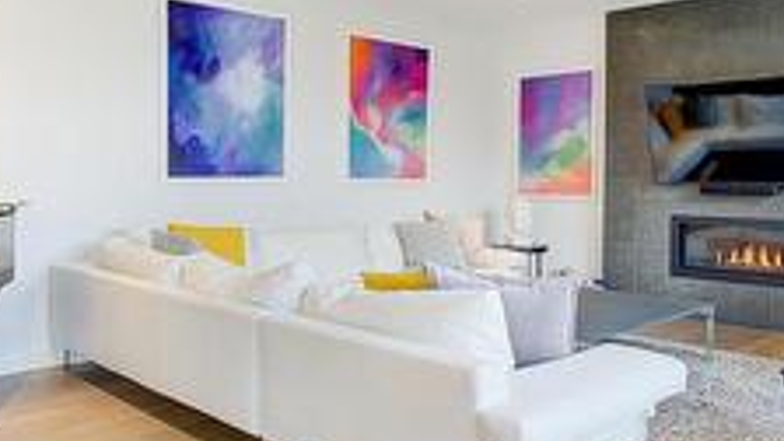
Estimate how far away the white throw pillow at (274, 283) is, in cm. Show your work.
Opposite edges: (244, 281), (316, 281)
Actual span ≈ 30.3 cm
Apparent span = 316 - 244 = 72 px
Focal length ≈ 730 px
Depth = focal length · actual span / apparent span = 730 · 30.3 / 72 = 307.2 cm
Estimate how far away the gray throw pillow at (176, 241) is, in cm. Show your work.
Opposite edges: (150, 241), (201, 248)
Actual span ≈ 31.6 cm
Apparent span = √((201 - 150)² + (248 - 241)²) = 51 px
Depth = focal length · actual span / apparent span = 730 · 31.6 / 51 = 452.3 cm
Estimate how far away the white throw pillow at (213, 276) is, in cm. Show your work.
Opposite edges: (180, 265), (242, 287)
Actual span ≈ 31.0 cm
Apparent span = √((242 - 180)² + (287 - 265)²) = 66 px
Depth = focal length · actual span / apparent span = 730 · 31.0 / 66 = 342.9 cm
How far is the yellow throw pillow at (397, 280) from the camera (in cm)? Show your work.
Opposite edges: (361, 281), (434, 280)
Actual span ≈ 29.6 cm
Apparent span = √((434 - 361)² + (281 - 280)²) = 73 px
Depth = focal length · actual span / apparent span = 730 · 29.6 / 73 = 296.0 cm
